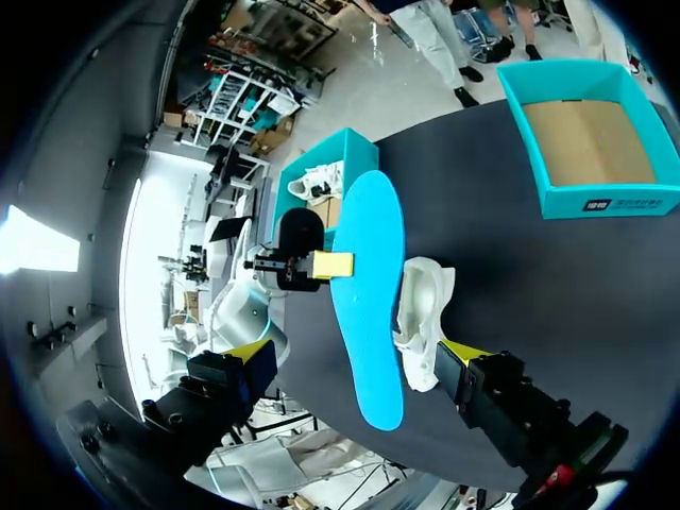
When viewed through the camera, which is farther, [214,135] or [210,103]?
[214,135]

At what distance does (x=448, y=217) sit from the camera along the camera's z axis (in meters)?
0.464

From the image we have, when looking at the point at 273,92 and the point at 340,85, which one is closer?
the point at 340,85

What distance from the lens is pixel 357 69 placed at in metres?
2.060

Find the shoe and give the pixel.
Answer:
[422, 319]

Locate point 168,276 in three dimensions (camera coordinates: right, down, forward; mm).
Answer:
(-1312, 107, 1142)

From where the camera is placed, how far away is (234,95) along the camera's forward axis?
88.12 inches

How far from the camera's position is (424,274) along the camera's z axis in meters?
0.436

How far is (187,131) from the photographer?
3032 millimetres

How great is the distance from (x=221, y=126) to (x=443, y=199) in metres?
4.307

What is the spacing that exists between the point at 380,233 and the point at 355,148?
18.04 inches

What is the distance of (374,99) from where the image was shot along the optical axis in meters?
1.786

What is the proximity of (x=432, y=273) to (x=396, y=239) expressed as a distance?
0.252m

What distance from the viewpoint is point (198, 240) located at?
3.232m

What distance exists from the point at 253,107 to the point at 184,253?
269.8 cm

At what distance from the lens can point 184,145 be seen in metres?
3.087

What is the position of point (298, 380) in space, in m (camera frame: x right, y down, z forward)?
(-0.242, 0.491, 0.803)

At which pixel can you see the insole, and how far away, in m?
(367,308), 0.189 m

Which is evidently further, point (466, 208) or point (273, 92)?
point (273, 92)
